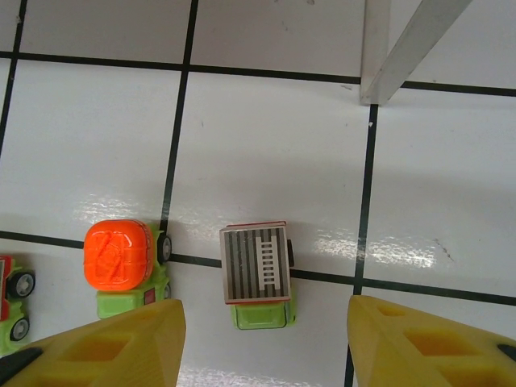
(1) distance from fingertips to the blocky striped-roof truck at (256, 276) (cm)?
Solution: 3.0 centimeters
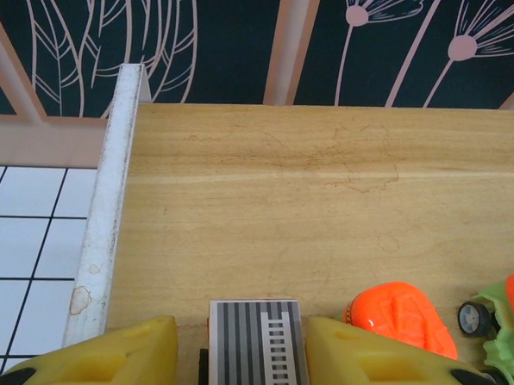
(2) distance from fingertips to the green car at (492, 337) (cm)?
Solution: 9.9 centimeters
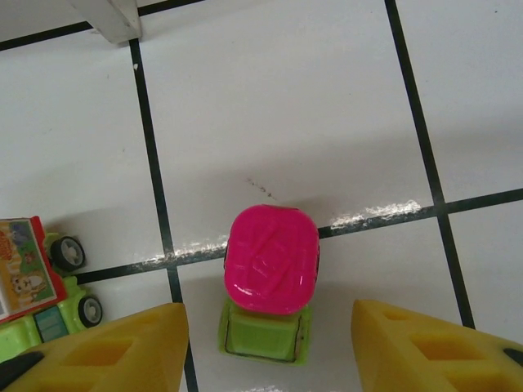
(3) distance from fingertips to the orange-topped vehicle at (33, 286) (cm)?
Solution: 7.2 centimeters
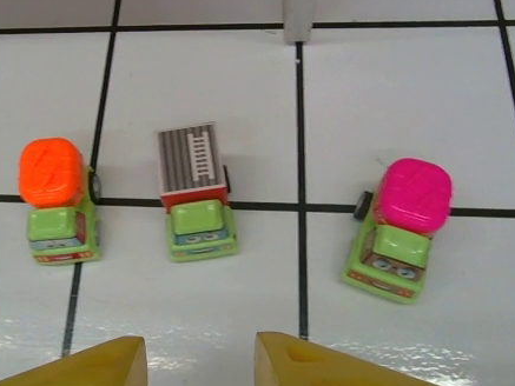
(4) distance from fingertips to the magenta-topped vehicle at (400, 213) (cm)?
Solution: 11.2 centimeters
